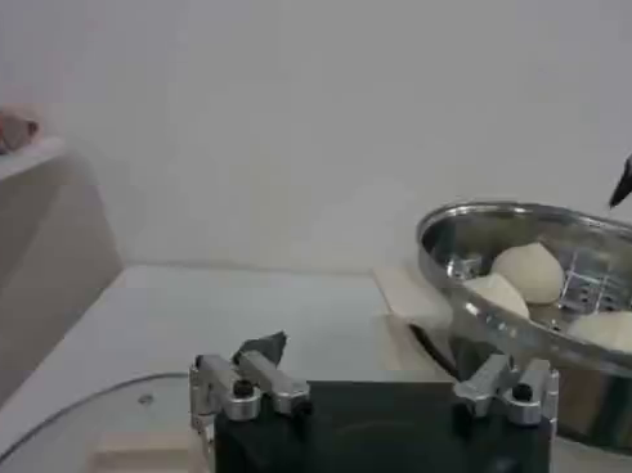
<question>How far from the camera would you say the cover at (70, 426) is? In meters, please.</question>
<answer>0.454 m</answer>
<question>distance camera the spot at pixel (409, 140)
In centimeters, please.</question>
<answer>65.9 cm</answer>
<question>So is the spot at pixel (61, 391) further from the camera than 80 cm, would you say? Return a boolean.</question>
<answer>false</answer>
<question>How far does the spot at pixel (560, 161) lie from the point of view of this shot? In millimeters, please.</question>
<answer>660 mm</answer>
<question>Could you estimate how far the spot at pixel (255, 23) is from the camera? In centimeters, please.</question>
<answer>60.4 cm</answer>
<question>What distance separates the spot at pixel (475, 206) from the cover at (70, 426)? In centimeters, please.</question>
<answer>48.9 cm</answer>
